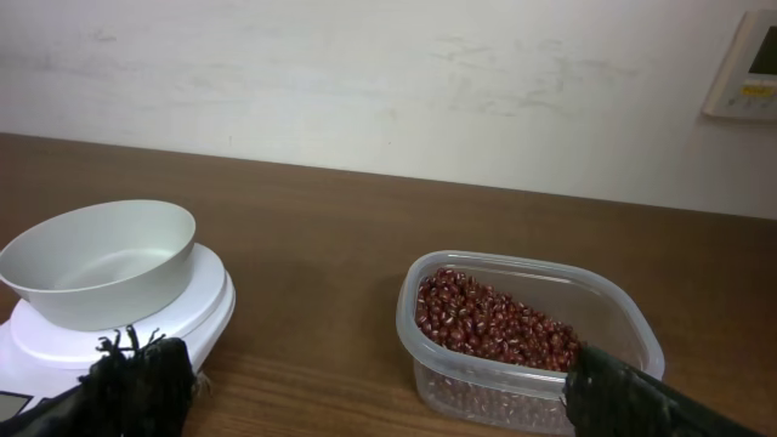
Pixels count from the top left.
Along the tool axis, the white scale at (50,353) sits beyond the tool tip by 120mm.
Laterally, the white bowl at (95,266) lies away from the gripper tips by 240mm left.
With respect to the fingers, the white scale at (50,353) is located on the left.
